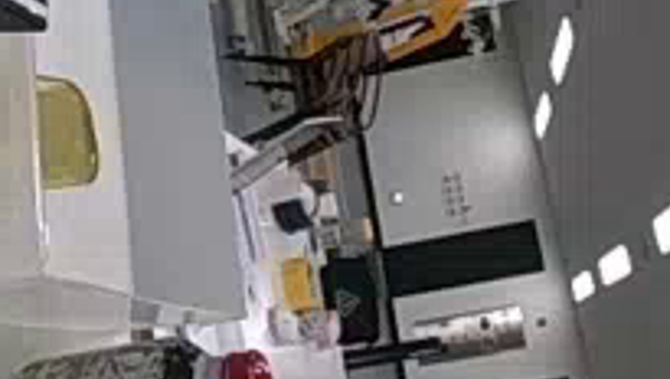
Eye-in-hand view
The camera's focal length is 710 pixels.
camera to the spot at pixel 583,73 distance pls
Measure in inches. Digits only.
247.4
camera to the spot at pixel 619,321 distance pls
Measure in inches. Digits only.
255.2
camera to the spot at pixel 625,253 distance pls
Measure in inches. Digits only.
234.8
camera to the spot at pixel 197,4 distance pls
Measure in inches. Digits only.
23.1
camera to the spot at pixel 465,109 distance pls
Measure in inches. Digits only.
356.1
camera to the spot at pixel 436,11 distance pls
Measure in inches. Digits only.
226.6
